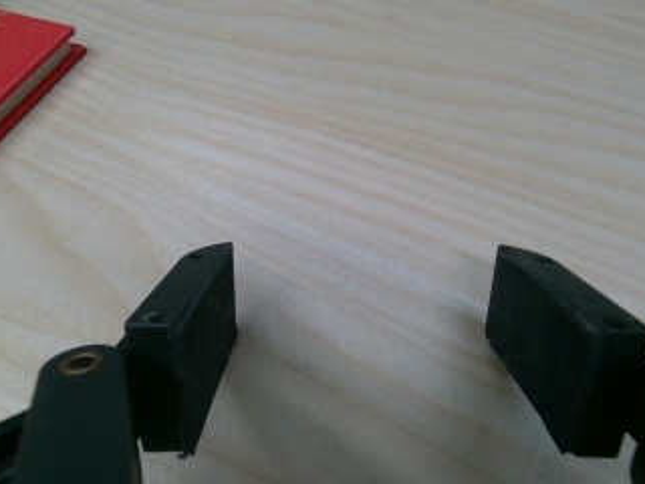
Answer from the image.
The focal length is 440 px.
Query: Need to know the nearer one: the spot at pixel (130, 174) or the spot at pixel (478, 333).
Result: the spot at pixel (478, 333)
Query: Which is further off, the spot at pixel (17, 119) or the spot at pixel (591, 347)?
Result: the spot at pixel (17, 119)
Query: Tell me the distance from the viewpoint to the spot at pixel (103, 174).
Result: 13.2 centimeters
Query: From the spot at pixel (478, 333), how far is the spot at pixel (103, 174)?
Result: 11.5 centimeters
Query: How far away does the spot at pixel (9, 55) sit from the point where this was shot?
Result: 14.3 centimeters
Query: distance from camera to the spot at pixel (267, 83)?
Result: 15.3 centimeters
